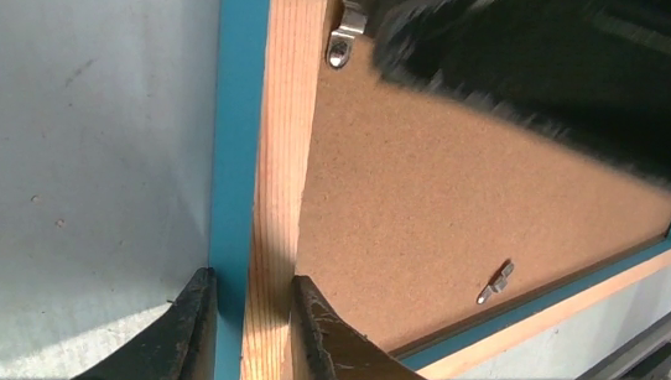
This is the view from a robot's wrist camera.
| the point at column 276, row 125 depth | 122 millimeters. |
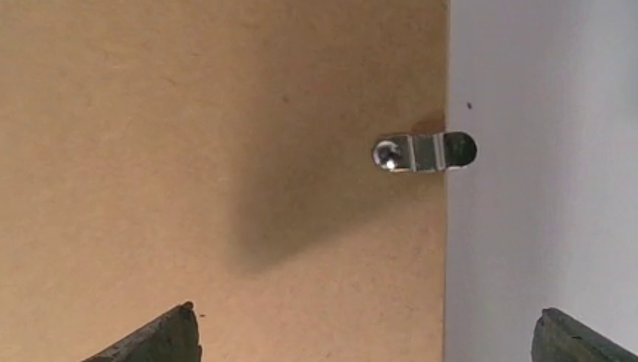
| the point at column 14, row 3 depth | 162 millimeters. |
